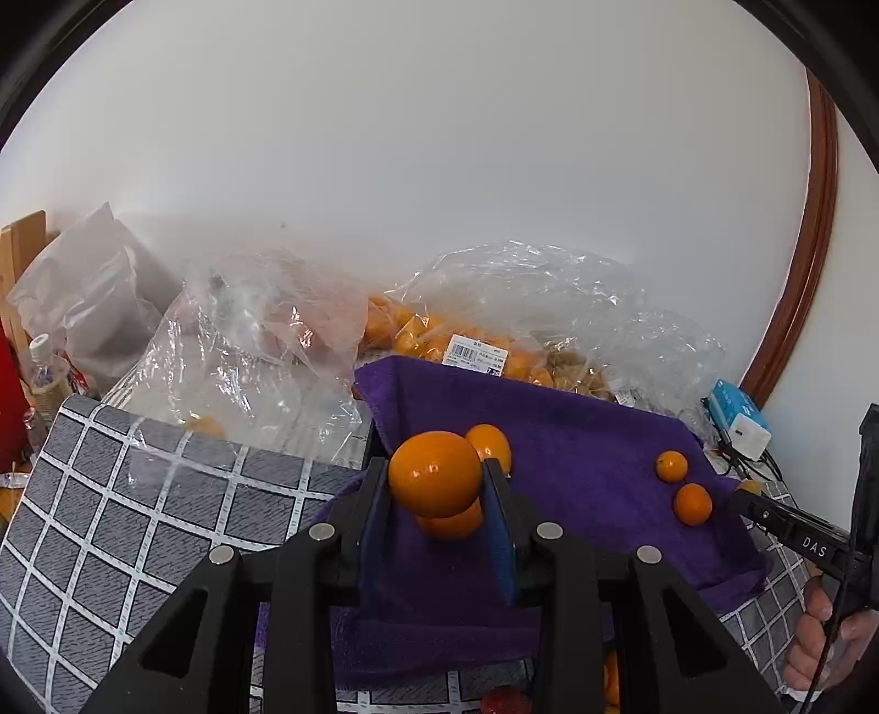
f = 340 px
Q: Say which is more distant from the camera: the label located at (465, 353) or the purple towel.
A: The label
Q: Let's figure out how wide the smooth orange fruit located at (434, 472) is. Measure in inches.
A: 1 inch
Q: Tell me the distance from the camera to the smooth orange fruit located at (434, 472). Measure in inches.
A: 4 inches
